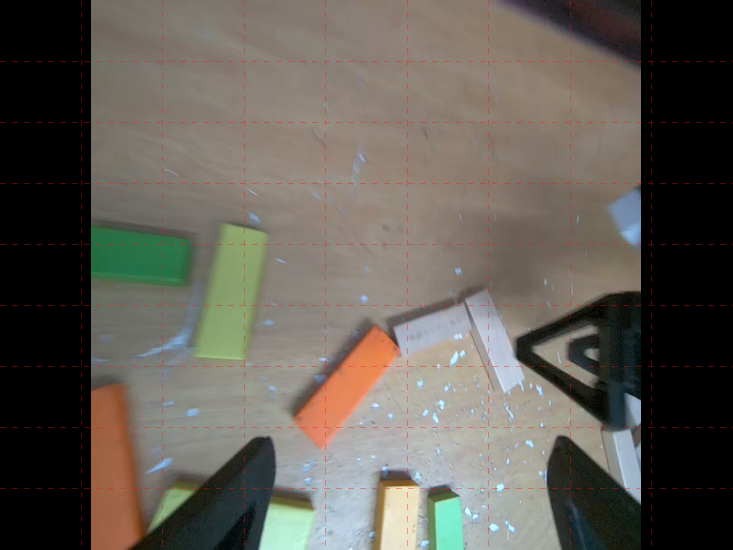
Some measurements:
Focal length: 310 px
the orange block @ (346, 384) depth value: 237mm
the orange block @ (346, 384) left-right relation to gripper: Left
